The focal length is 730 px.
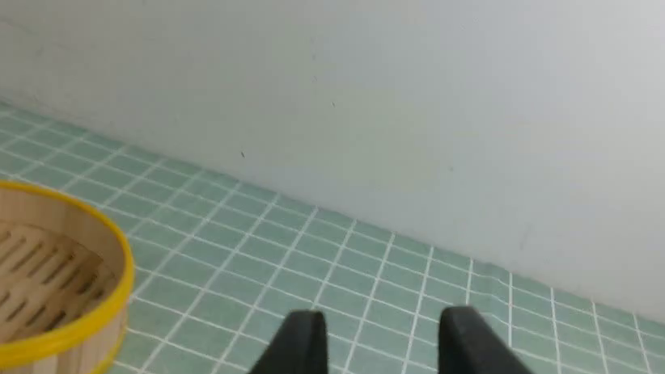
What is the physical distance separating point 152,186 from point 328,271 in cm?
22.4

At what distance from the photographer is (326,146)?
839mm

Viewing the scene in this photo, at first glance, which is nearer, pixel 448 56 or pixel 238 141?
pixel 448 56

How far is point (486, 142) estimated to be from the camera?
0.789 metres

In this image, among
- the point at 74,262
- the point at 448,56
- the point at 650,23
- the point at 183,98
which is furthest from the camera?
the point at 183,98

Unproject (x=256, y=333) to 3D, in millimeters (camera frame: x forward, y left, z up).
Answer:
(634, 65, -126)

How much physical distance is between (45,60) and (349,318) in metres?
0.492

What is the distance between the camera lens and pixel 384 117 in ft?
2.649

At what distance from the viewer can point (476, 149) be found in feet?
2.610

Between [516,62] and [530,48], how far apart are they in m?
0.019

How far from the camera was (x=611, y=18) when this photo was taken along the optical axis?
27.78 inches

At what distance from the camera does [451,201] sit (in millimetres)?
829

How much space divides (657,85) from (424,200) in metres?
0.272

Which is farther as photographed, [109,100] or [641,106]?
[109,100]

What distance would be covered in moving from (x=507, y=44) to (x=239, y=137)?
0.325 meters

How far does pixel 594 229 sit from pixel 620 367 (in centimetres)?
15.1

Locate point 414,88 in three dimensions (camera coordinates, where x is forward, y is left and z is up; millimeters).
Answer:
(786, -89, 107)

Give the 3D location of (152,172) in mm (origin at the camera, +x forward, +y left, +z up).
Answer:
(844, 205, 17)

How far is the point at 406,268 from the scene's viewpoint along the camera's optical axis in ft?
2.598

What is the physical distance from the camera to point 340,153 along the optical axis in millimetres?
838

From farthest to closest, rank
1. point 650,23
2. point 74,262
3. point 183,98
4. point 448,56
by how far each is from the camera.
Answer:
point 183,98, point 448,56, point 650,23, point 74,262

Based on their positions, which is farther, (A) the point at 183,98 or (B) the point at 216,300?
(A) the point at 183,98

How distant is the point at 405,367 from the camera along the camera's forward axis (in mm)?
641
